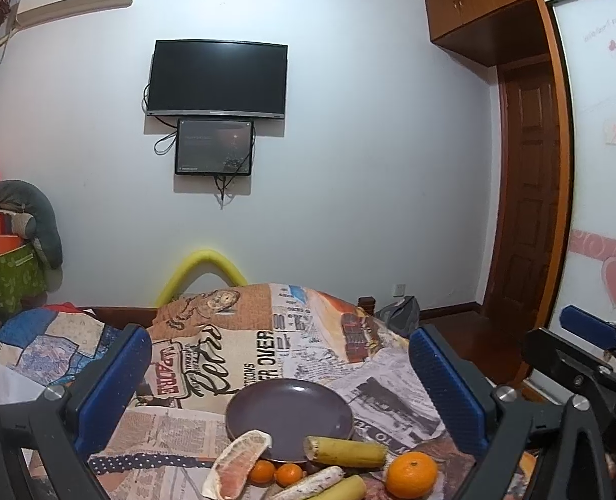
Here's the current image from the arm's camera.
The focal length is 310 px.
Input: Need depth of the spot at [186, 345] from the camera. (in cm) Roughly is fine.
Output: The spot at [186, 345] sits 67 cm from the camera.
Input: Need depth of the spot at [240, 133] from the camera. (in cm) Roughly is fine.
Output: The spot at [240, 133] sits 148 cm from the camera.
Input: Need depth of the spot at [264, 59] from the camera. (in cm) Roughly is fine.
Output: The spot at [264, 59] sits 143 cm from the camera.
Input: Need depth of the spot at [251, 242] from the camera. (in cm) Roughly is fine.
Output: The spot at [251, 242] sits 171 cm from the camera.
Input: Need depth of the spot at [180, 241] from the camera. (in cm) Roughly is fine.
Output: The spot at [180, 241] sits 158 cm from the camera.
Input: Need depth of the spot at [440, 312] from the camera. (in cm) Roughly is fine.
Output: The spot at [440, 312] sits 227 cm from the camera.
